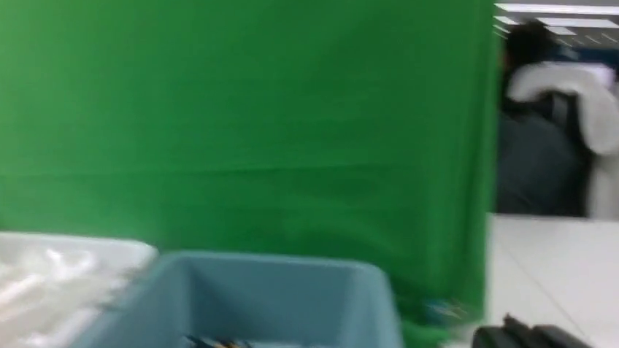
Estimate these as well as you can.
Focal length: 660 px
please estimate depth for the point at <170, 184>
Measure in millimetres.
679 mm
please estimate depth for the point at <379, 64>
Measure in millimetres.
646 mm
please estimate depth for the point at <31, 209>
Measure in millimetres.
690 mm
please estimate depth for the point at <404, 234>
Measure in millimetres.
680 mm
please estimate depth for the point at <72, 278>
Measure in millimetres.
597 mm
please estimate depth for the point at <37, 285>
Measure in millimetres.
529 mm
